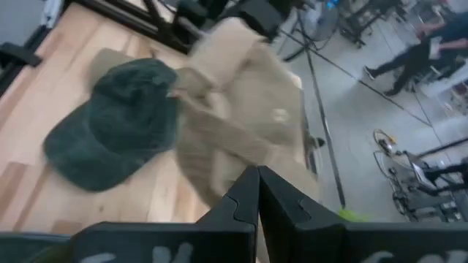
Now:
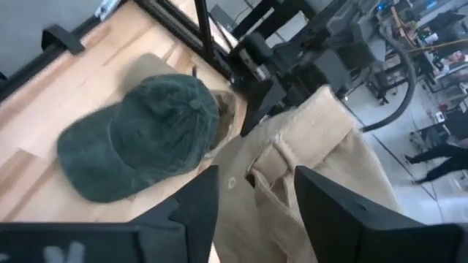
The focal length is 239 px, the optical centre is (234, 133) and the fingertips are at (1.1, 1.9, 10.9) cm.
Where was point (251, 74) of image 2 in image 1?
[197, 37]
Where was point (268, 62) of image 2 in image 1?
[206, 20]
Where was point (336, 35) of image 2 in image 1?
out of view
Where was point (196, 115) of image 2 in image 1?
[160, 90]
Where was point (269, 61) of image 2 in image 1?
[207, 18]
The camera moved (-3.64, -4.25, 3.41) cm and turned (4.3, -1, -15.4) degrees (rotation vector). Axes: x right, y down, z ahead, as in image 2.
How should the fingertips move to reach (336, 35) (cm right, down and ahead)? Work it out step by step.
Same point in image 1: out of view, so can't triangulate
Estimated depth ≈ 30.0 cm
Right of the camera = (x − centre x) × depth / focal length = (336 − 234) × 30.0 / 239 = 12.8 cm
Down from the camera = (y − centre y) × depth / focal length = (35 − 133) × 30.0 / 239 = -12.3 cm
Offset = (right, down, depth) − fingertips = (12.8, -12.3, 30.0) − (1.1, 1.9, 10.9) = (11.7, -14.2, 19.1) cm
If I closed now, would that point be between the fingertips? no
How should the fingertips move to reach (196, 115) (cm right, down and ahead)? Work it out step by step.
Same point in image 1: (160, 90)
Lens distortion: small
Corrected for the turn = (160, 90) rotated by (-4.3, 1, 15.4) degrees = (177, 91)
Parallax in y = 91 − 115 = -24 px
Pixels from centre = 91 − 133 = -42 px
Depth = (focal length × move down − pixels from centre × move ahead) / parallax = (239 × (-4.25) − (-42) × 3.41) / (-24) = (-1015.75 − (-143.22)) / (-24) = -872.53 / (-24) = 36.4 cm
Right of the camera = (x − centre x) × depth / focal length = (196 − 234) × 36.4 / 239 = -5.8 cm
Down from the camera = (y − centre y) × depth / focal length = (115 − 133) × 36.4 / 239 = -2.7 cm
Offset = (right, down, depth) − fingertips = (-5.8, -2.7, 36.4) − (1.1, 1.9, 10.9) = (-6.9, -4.6, 25.5) cm
If I closed now, would that point be between the fingertips? no
